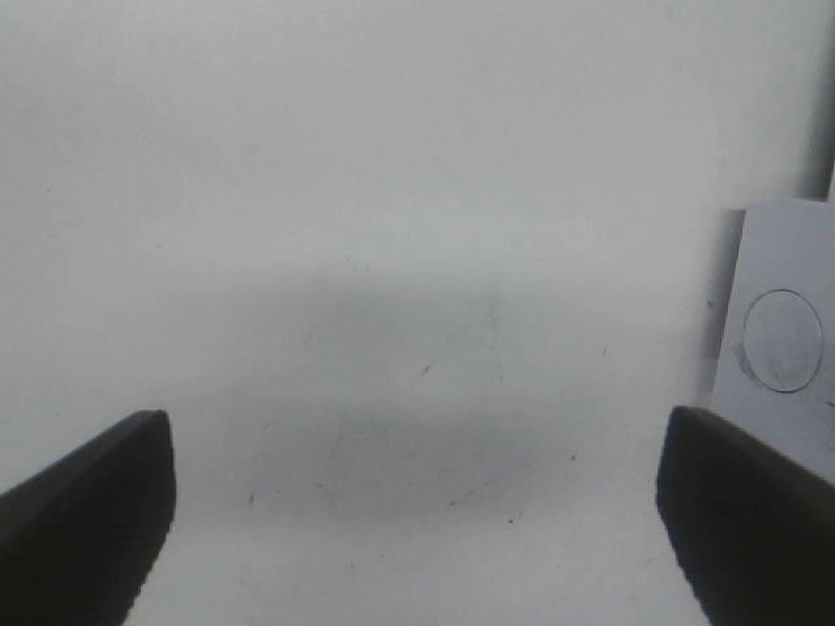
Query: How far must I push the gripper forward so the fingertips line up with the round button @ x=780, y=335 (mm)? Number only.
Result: 101
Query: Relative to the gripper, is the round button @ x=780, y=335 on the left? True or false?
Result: False.
